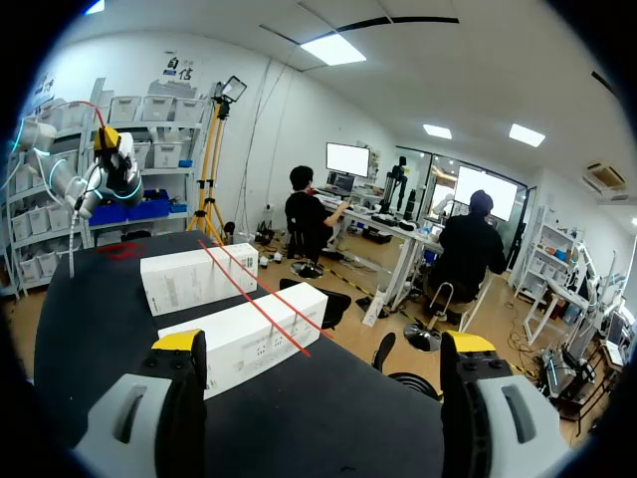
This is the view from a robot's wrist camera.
(1) What depth does the camera see pixel (376, 319) at?
Solution: about 1.73 metres
(2) What depth does the camera see pixel (337, 111) at?
Solution: about 3.34 metres
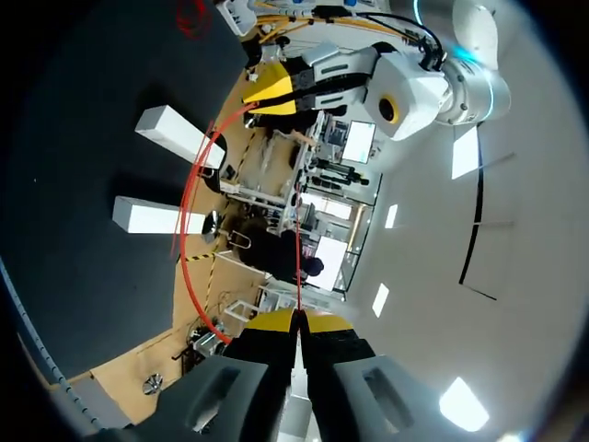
(3) What depth does the camera see pixel (345, 221) at?
Solution: about 5.91 metres
(4) What depth does the camera see pixel (252, 177) at?
Solution: about 2.60 metres
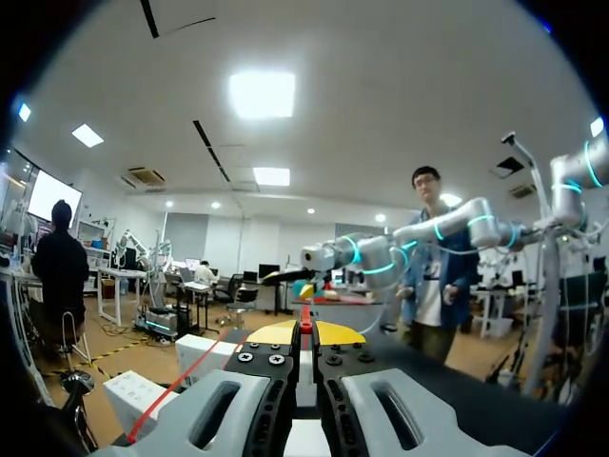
(5) What depth does the camera see pixel (214, 269) at?
Solution: about 4.84 metres
(6) What depth does the camera see pixel (180, 94) at?
Solution: about 1.38 metres
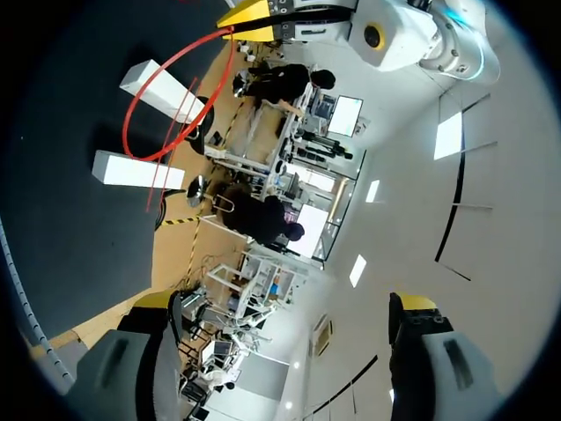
(7) What depth does the camera see pixel (322, 83) at?
Solution: about 1.47 metres
(8) What depth does the camera see pixel (260, 136) at?
Solution: about 3.11 metres
